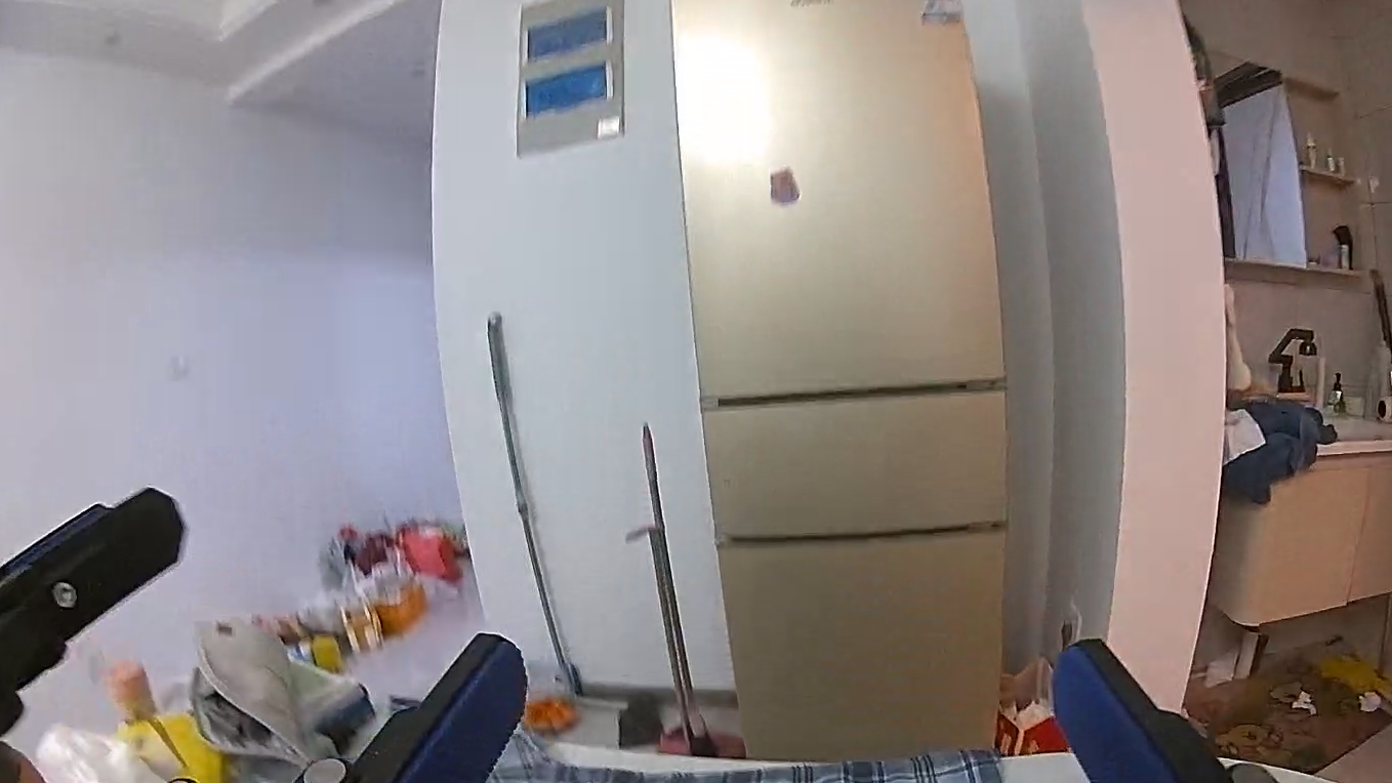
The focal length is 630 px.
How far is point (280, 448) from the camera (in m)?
2.23
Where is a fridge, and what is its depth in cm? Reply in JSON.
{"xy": [828, 110], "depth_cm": 95.5}
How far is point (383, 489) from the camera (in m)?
2.89
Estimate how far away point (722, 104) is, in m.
0.97
